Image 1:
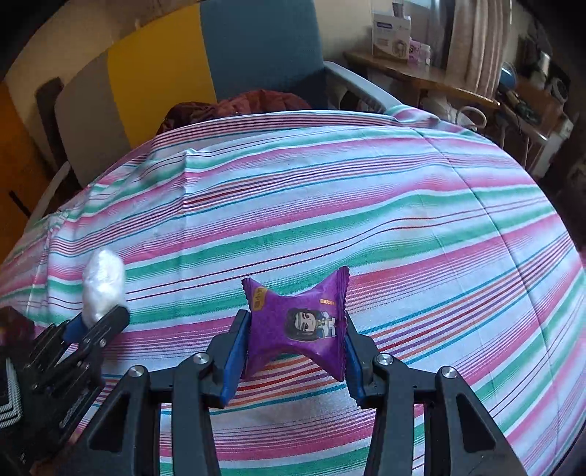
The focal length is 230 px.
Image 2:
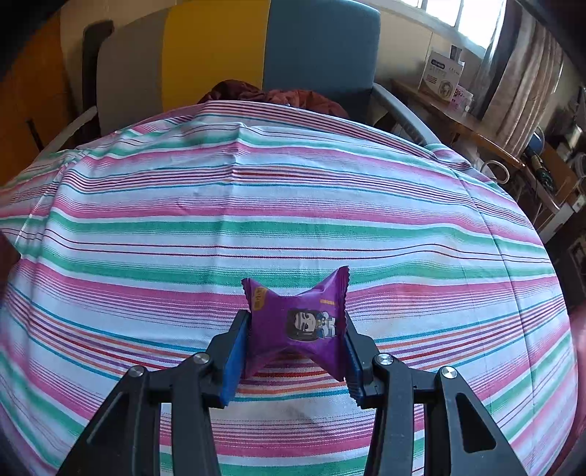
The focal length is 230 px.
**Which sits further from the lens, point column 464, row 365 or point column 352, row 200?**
Point column 352, row 200 is more distant.

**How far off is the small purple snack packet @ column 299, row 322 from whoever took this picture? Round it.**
9cm from the camera.

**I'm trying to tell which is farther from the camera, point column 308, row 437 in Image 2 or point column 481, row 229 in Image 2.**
Point column 481, row 229 in Image 2 lies farther out.

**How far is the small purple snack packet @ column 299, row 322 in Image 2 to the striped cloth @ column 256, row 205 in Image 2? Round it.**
Roughly 12cm in a straight line.

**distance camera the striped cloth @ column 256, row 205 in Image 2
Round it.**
Depth: 19cm.

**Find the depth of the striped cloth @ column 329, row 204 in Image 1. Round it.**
I'd estimate 20cm.

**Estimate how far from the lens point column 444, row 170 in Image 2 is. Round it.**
I'd estimate 28cm.

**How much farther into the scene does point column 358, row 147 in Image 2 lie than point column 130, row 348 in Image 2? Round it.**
Looks like 15cm.

